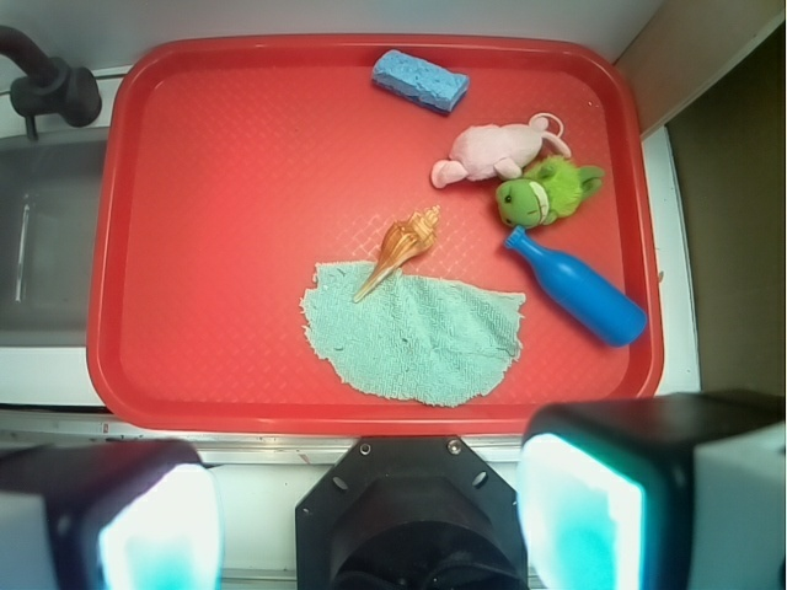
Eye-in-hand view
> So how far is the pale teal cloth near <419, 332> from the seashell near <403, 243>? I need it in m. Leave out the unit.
0.065
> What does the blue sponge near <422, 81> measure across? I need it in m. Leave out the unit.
0.033
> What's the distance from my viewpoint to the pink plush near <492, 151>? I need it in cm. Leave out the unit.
27.6
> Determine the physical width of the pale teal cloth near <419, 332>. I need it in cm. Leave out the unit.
8.9
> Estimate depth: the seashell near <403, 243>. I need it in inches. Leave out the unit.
10.8
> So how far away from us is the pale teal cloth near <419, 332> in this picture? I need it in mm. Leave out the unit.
293
